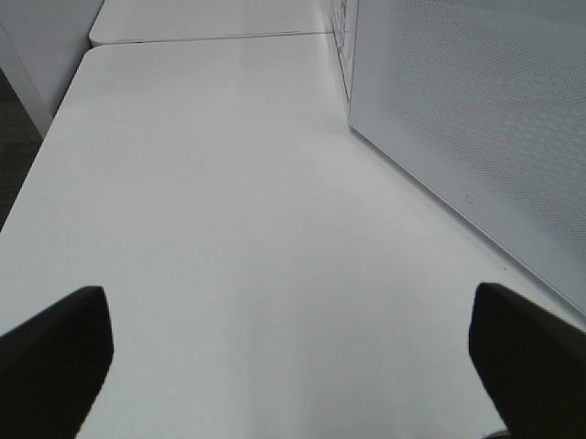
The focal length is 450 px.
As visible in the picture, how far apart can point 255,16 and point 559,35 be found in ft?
1.71

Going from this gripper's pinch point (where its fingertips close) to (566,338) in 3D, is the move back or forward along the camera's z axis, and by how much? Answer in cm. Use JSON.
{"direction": "back", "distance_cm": 3.2}

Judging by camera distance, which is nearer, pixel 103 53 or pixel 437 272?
pixel 437 272

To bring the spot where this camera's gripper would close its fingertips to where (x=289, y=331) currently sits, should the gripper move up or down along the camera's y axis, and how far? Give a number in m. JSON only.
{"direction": "down", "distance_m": 0.078}

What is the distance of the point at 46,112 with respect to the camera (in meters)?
0.59

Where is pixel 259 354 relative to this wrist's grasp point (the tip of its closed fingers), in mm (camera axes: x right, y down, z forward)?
(-25, 93, 245)

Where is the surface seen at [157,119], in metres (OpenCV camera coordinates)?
(-0.167, -0.100, 0.566)

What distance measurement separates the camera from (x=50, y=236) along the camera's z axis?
45.1cm

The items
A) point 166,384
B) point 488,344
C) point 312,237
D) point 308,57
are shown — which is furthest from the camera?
point 308,57

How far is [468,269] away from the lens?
410 millimetres

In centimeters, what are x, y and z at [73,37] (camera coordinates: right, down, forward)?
(-30.9, -23.0, 64.8)

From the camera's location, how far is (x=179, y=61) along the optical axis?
648 mm

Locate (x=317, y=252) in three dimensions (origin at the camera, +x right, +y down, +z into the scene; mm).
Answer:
(25, 51, 427)

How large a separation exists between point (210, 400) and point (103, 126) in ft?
1.20

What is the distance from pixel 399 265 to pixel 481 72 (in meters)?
0.18

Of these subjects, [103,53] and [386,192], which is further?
[103,53]

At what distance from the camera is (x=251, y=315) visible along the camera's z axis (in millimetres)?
388

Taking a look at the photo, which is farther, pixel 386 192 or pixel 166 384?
pixel 386 192

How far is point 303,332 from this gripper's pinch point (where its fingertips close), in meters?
0.27

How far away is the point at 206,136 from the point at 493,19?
0.33 metres

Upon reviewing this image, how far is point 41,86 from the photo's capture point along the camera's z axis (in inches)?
22.37

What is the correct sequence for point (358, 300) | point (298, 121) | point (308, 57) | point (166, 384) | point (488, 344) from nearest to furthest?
1. point (488, 344)
2. point (166, 384)
3. point (358, 300)
4. point (298, 121)
5. point (308, 57)

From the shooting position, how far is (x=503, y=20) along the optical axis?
314mm

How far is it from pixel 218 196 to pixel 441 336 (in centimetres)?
25.5

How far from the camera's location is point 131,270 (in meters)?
0.42

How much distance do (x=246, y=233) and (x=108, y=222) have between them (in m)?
0.14

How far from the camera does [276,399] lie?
0.34 metres
